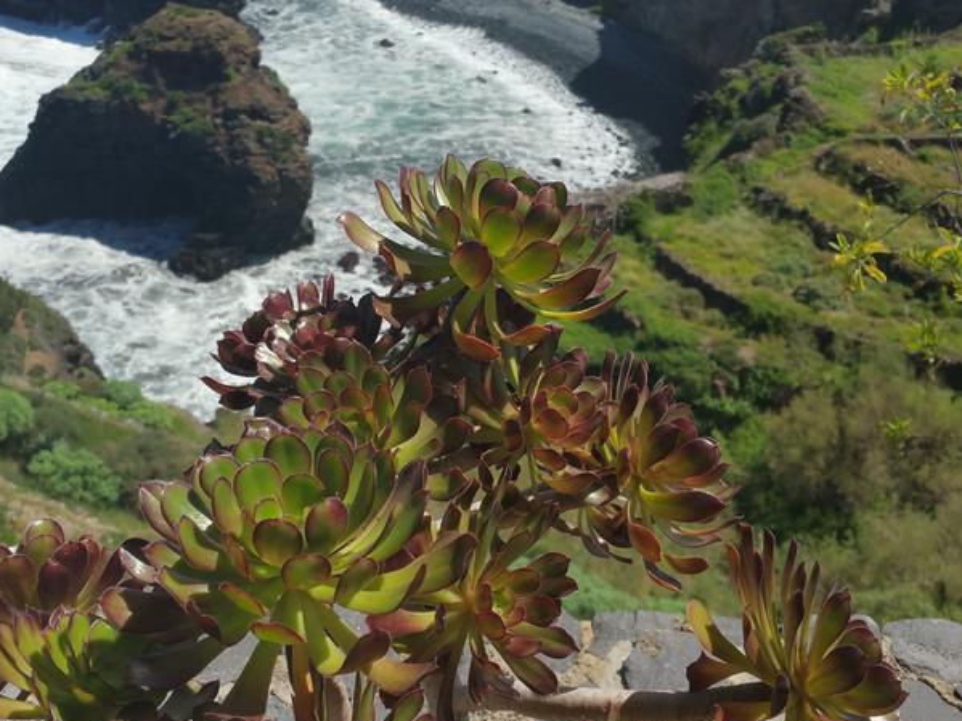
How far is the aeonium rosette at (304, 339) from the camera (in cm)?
187.2
